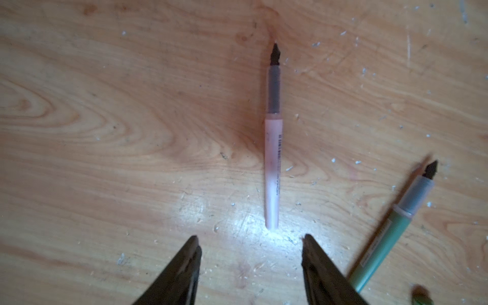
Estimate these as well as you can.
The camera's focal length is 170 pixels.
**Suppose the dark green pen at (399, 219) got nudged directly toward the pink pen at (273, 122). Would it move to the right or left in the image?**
left

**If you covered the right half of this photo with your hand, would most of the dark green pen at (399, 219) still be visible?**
no

